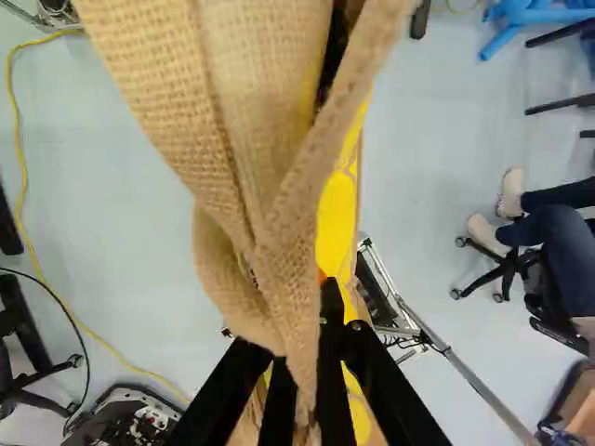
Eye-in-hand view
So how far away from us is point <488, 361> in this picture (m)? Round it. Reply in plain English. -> The camera is 1.6 m from point <488, 361>.
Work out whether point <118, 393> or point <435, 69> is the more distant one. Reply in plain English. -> Point <118, 393>.
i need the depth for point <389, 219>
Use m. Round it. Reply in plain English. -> I'd estimate 1.2 m.
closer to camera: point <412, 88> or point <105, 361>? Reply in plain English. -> Point <412, 88> sits closer.
